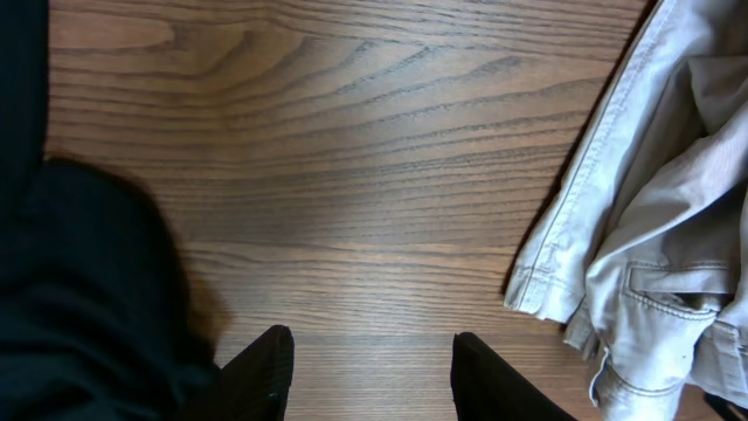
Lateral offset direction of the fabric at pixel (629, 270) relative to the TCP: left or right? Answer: Right
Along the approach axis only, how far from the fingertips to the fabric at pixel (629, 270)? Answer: 4.6 in
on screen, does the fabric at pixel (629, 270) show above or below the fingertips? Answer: Above
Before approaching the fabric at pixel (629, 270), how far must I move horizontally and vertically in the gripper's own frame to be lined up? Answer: 6.0 in right and 2.3 in down
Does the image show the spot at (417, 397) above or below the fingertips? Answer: Below
